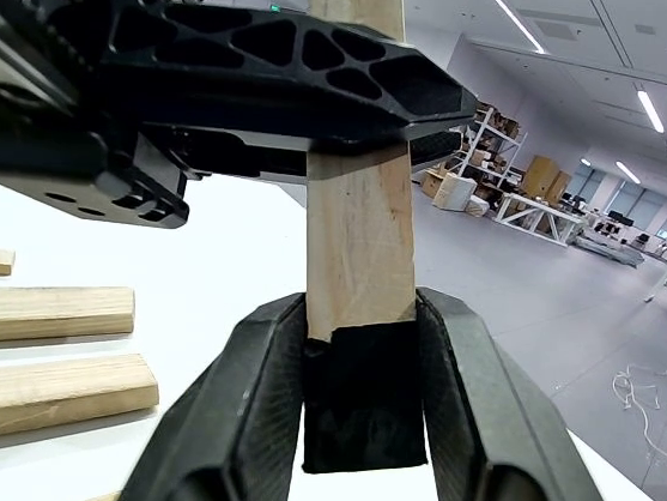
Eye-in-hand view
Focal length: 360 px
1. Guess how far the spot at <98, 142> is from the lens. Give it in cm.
Around 8.1 centimeters.
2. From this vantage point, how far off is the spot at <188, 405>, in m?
Around 0.059 meters.
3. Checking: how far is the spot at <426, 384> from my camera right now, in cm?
Around 7.8 centimeters.
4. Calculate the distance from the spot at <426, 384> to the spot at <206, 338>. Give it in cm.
Around 27.8 centimeters.
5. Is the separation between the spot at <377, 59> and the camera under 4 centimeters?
No.
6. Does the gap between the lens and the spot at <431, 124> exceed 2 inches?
Yes.
